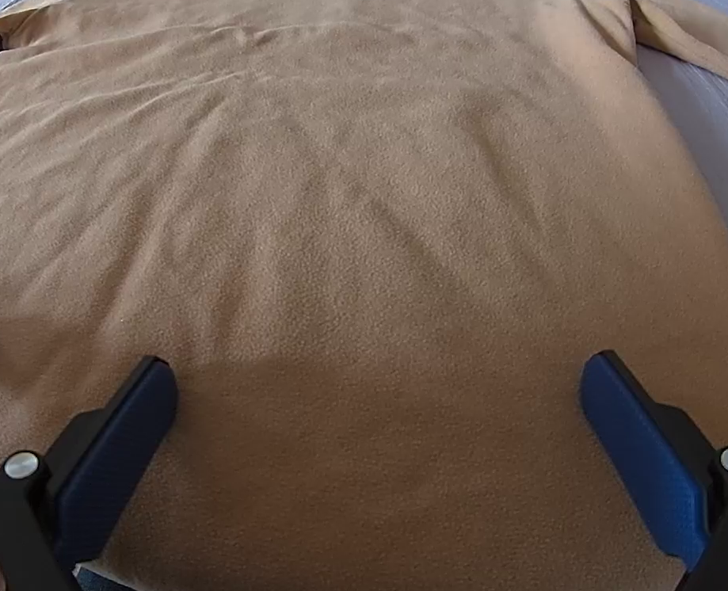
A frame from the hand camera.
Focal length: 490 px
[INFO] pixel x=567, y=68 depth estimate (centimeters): 18
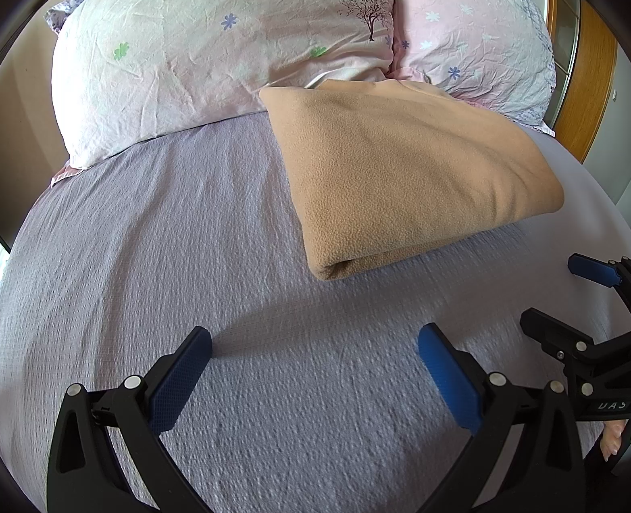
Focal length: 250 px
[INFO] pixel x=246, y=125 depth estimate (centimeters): 25
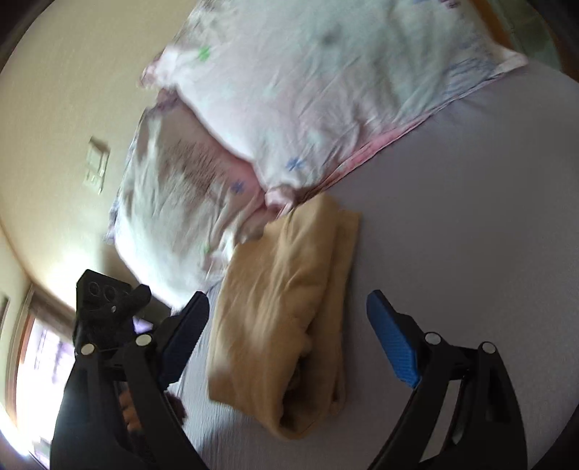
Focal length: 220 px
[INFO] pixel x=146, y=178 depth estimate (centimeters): 34
